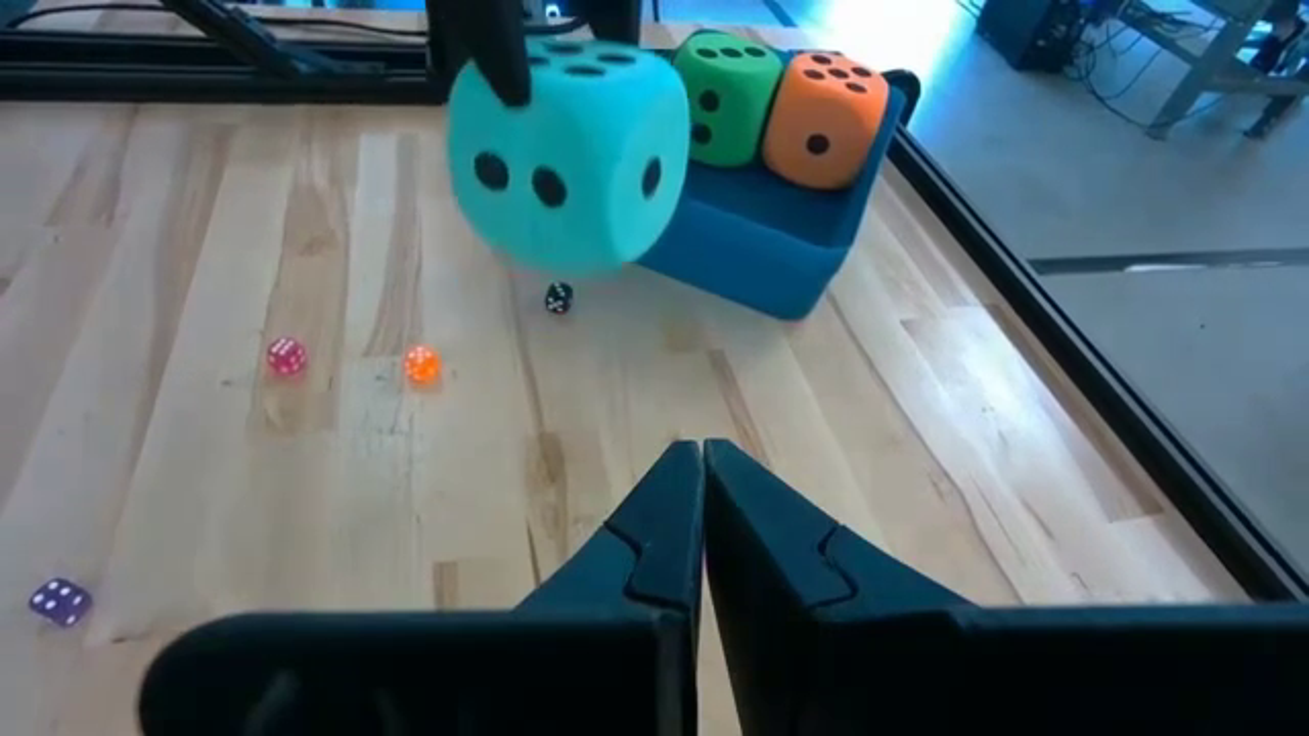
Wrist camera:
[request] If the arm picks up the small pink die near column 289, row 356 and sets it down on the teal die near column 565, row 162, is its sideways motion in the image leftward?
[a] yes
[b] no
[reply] b
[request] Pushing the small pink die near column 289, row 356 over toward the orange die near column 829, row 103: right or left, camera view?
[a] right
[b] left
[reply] a
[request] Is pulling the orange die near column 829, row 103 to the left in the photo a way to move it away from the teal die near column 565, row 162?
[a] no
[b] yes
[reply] a
